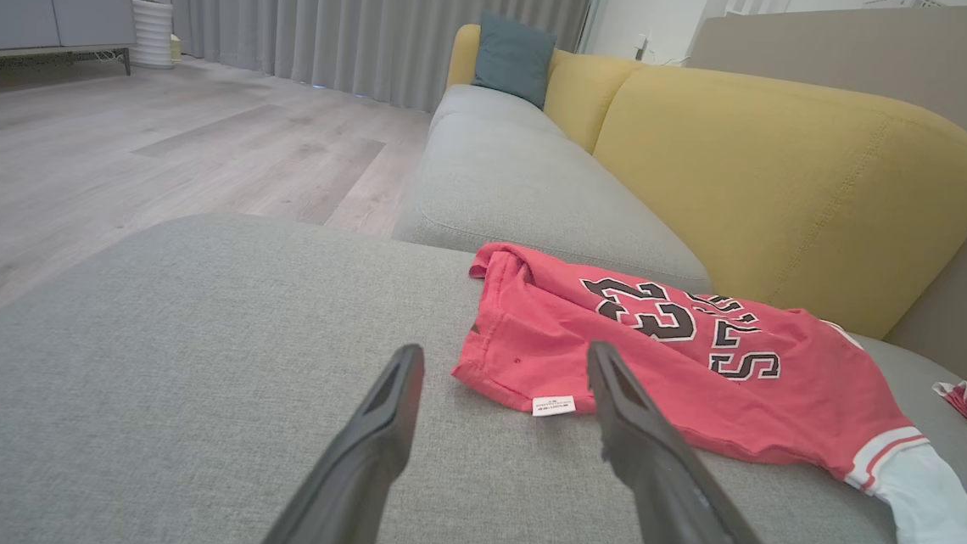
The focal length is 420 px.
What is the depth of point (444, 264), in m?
0.433
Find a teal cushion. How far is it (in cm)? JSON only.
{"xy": [516, 45], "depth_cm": 243.7}
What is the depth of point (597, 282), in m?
0.392
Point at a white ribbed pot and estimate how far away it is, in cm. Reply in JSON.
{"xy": [150, 53], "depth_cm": 241.2}
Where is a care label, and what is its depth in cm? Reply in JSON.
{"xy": [550, 406], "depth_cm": 25.2}
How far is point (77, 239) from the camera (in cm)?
91.5
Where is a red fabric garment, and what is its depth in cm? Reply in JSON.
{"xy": [764, 383], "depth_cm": 32.9}
